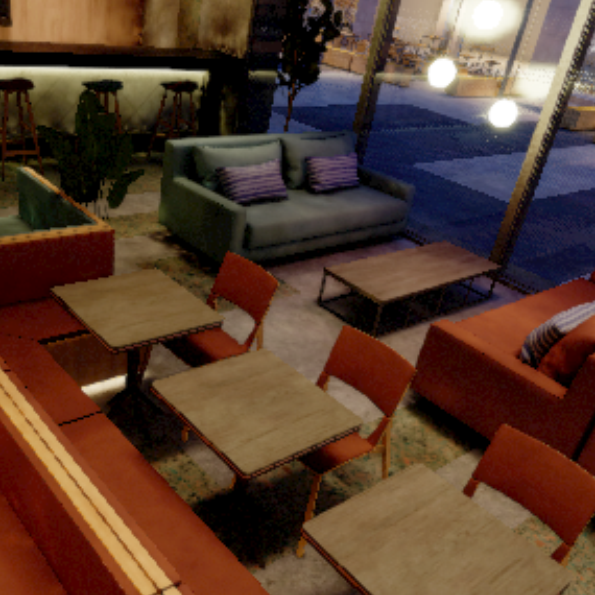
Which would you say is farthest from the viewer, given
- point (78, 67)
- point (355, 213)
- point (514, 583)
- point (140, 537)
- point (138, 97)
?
point (138, 97)

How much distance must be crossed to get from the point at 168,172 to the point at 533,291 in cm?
347

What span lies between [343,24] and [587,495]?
34300 mm

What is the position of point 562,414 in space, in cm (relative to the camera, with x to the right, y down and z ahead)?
(137, 63, 363)

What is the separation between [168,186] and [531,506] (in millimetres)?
4199

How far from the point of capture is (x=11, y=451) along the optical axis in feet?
7.33

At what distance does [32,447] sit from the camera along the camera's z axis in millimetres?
2188

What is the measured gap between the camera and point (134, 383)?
3472mm

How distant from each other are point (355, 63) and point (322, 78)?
2.34 metres

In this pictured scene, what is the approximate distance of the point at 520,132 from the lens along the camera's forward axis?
16523 mm

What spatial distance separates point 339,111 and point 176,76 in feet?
23.8

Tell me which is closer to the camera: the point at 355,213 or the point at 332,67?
the point at 355,213

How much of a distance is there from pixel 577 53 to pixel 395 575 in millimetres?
5019

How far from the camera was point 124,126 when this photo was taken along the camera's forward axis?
326 inches

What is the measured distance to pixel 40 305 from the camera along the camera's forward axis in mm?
3737

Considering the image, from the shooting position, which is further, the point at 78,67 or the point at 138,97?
the point at 138,97

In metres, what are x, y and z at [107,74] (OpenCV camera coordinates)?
(-2.27, -2.60, 7.85)

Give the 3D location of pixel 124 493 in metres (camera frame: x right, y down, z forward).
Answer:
(-0.70, 0.79, 2.56)

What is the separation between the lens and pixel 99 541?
1.89 m

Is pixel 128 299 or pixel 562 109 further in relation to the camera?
pixel 562 109

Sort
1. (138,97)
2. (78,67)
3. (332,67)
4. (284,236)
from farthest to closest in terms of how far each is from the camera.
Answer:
(332,67)
(138,97)
(78,67)
(284,236)

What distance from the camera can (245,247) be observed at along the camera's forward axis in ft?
18.2

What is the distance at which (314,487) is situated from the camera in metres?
2.93
